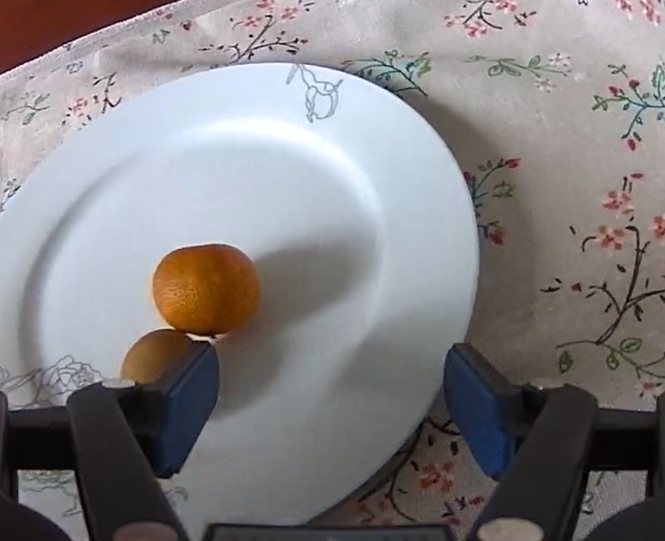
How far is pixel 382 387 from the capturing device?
0.178 metres

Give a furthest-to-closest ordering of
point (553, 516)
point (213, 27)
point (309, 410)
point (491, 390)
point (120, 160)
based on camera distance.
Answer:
point (213, 27)
point (120, 160)
point (309, 410)
point (491, 390)
point (553, 516)

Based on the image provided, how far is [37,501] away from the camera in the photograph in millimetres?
176

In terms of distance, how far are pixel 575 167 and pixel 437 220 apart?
0.061m

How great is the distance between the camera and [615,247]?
19.7 centimetres

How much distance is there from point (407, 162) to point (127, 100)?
0.151 meters

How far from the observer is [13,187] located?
28.8cm

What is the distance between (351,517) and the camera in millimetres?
167

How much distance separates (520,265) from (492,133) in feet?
0.198

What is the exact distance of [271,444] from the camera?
179 millimetres

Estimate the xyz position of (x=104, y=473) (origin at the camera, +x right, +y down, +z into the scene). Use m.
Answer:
(-0.028, 0.026, 0.071)

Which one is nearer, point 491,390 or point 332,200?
point 491,390

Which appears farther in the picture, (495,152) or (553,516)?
(495,152)

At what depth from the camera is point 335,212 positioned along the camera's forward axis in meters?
0.225

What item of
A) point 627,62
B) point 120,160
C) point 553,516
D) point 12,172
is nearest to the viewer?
point 553,516

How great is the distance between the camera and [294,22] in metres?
0.302

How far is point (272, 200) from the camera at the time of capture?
0.236 metres

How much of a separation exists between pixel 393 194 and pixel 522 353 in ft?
0.236

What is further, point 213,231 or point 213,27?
point 213,27

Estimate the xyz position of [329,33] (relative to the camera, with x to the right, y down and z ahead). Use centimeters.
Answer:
(-0.1, -11.6, 29.1)

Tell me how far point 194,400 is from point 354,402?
0.239 feet

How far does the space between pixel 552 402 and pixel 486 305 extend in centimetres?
10.8

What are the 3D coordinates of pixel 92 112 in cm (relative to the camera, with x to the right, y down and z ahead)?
(-12.2, -7.9, 29.1)
